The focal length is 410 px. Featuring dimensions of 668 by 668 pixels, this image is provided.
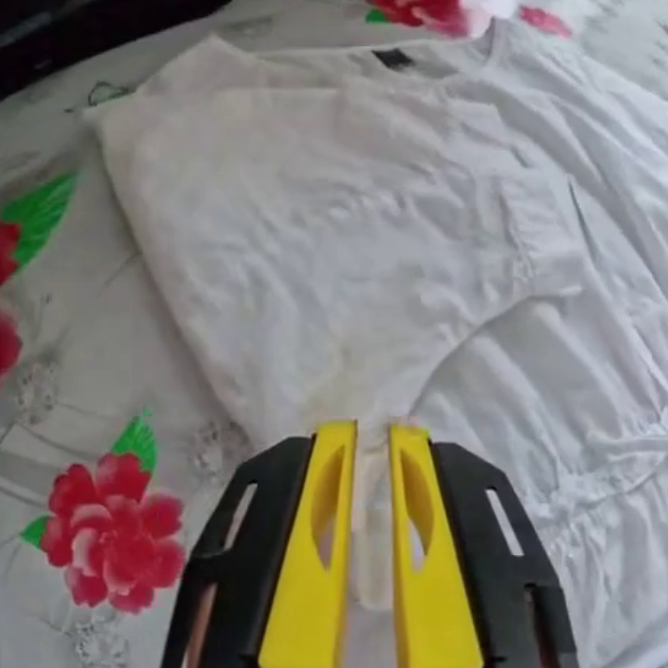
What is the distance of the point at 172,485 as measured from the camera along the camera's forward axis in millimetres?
197

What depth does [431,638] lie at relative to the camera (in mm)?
54

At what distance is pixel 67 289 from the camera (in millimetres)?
234

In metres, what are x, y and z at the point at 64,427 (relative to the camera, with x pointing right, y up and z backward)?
(-0.157, -0.045, -0.204)

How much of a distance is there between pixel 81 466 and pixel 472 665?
0.730 ft

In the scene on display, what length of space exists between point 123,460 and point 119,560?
54 millimetres

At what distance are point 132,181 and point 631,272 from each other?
0.356 m

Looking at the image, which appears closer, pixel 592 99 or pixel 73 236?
pixel 73 236

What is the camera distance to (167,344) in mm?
226

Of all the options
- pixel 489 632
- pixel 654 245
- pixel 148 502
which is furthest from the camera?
pixel 654 245

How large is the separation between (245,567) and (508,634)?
0.052 meters

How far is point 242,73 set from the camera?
291 mm

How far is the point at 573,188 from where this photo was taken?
0.283 metres

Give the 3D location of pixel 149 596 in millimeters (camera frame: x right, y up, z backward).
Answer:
(-101, -130, -171)

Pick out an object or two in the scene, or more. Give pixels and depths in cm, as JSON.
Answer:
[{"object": "floral bedsheet", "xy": [42, 373], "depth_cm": 21.4}]

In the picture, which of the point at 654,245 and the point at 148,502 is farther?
the point at 654,245

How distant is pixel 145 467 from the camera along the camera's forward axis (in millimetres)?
200

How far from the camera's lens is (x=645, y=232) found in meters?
0.275
